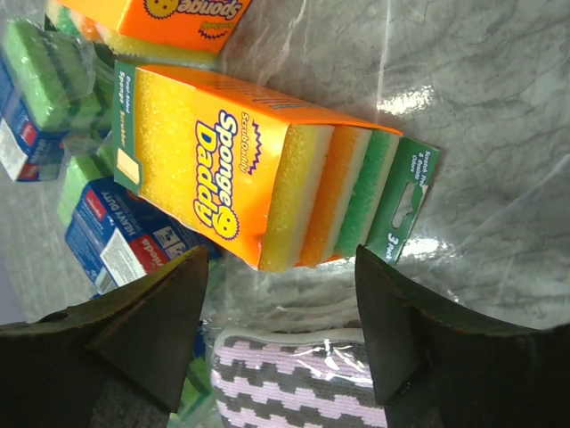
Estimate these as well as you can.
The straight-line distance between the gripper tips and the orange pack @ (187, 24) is 134 millimetres.
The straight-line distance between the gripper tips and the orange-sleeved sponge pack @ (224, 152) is 52 millimetres.
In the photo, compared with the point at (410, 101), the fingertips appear lower.
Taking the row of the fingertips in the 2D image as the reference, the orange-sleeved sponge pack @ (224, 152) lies above it.
